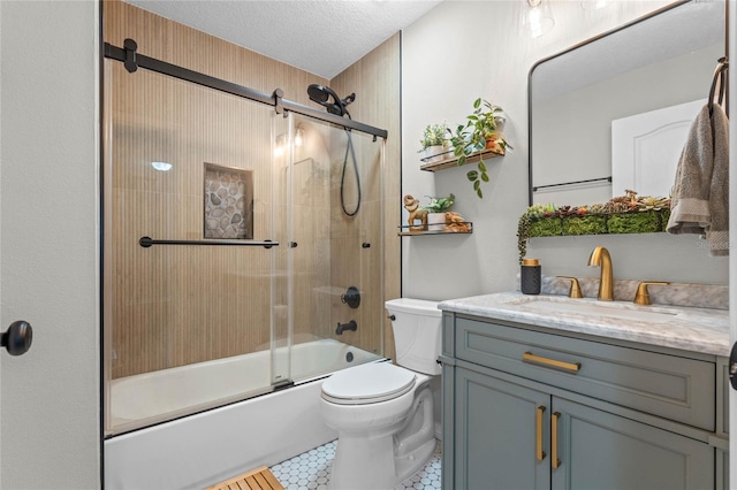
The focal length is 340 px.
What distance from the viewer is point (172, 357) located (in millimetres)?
2004

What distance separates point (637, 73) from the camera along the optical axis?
1.32 meters

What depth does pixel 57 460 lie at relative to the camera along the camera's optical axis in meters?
0.68

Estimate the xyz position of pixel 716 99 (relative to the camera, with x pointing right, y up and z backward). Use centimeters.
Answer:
(111, 46, -109)

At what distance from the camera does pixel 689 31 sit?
3.96 ft

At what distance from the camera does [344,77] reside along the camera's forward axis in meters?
2.78

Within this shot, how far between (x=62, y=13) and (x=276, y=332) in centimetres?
175

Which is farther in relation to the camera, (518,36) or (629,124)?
(518,36)

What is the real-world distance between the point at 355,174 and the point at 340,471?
5.79 ft

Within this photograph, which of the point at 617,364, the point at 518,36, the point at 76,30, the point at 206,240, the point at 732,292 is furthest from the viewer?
the point at 206,240

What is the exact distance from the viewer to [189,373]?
2020 millimetres

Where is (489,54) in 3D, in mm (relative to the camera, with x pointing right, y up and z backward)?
(633, 993, -1791)

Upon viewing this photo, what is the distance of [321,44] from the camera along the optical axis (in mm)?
2422

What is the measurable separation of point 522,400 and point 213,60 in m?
2.65

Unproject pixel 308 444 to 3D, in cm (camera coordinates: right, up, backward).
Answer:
(-33, -109, -188)

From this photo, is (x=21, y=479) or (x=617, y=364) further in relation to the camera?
(x=617, y=364)

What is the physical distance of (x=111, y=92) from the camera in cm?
159

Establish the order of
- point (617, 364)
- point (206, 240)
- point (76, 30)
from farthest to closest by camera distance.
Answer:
point (206, 240)
point (617, 364)
point (76, 30)

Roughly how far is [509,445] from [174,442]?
1.39 m

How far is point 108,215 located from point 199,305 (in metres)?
0.78

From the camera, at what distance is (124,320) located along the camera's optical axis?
1.87 meters

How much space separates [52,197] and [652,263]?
5.81ft

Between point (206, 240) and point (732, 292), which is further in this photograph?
point (206, 240)
